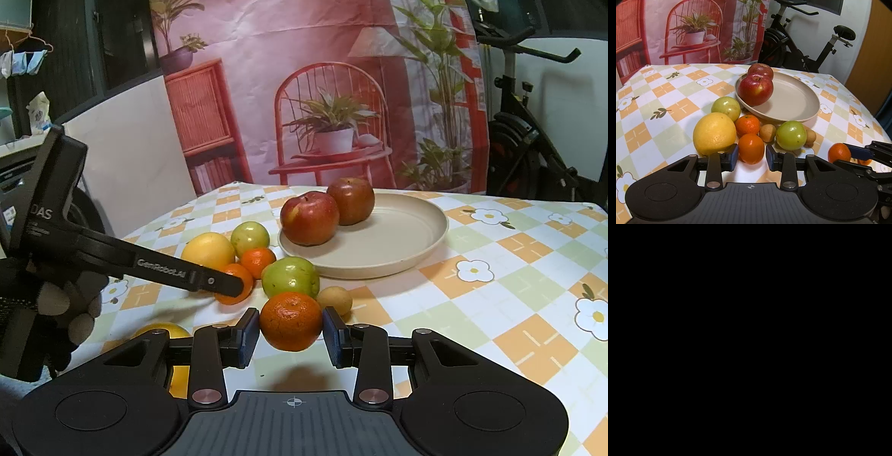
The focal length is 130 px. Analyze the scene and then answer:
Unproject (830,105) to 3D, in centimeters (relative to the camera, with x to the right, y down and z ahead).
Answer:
(22.1, -3.3, 31.3)

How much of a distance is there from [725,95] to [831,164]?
24.5cm

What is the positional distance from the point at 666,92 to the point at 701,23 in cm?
64.0

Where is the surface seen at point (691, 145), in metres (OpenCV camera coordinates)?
(-0.090, 0.043, 0.177)

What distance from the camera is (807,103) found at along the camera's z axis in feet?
0.943

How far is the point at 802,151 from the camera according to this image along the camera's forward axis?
0.195 metres

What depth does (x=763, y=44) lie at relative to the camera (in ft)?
3.975

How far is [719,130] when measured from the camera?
141mm

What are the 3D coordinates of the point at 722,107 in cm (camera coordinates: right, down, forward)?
(-4.2, -1.4, 18.9)

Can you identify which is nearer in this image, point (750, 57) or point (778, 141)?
point (778, 141)

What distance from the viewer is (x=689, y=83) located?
299mm

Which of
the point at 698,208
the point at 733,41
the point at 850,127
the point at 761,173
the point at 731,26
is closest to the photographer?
the point at 698,208

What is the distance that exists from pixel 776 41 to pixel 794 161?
4.251 feet

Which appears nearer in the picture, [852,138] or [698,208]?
[698,208]

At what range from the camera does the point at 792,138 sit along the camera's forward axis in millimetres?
170

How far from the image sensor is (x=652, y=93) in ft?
0.826

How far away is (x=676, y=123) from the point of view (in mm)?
201

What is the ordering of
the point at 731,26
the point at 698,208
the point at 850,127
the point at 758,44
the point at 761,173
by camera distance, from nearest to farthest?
the point at 698,208, the point at 761,173, the point at 850,127, the point at 731,26, the point at 758,44

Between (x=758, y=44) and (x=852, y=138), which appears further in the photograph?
(x=758, y=44)

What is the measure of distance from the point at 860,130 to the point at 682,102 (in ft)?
1.449

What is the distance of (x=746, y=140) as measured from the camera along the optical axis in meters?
0.161

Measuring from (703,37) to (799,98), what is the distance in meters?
0.749

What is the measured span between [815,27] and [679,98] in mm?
1442
